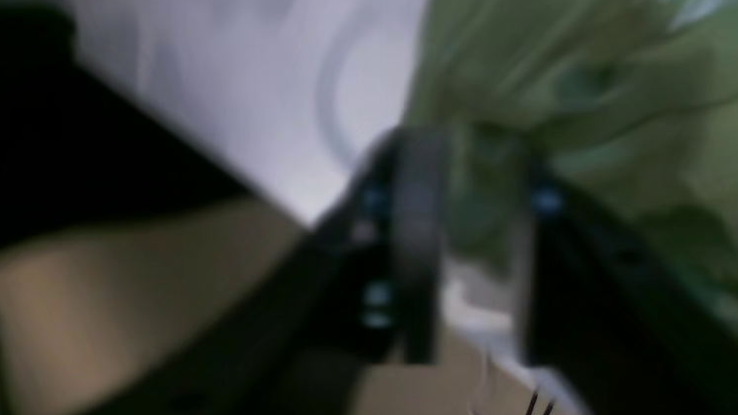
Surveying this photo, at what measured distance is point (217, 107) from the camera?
32.4 centimetres

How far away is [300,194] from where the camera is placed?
0.300 meters

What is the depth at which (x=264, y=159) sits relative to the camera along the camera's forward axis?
12.26 inches

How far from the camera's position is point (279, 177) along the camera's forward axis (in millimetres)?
306

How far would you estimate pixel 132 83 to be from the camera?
1.227 feet

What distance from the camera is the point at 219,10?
0.989ft

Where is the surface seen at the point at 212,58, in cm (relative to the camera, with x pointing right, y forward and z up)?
(-8.2, 31.5, 8.1)

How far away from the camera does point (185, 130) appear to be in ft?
1.152

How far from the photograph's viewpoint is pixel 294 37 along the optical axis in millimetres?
271

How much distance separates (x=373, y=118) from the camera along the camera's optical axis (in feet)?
0.828

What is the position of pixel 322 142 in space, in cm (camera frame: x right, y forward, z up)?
(-2.1, 27.7, 3.2)

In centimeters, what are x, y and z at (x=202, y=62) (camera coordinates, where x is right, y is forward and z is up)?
(-8.9, 32.2, 8.0)
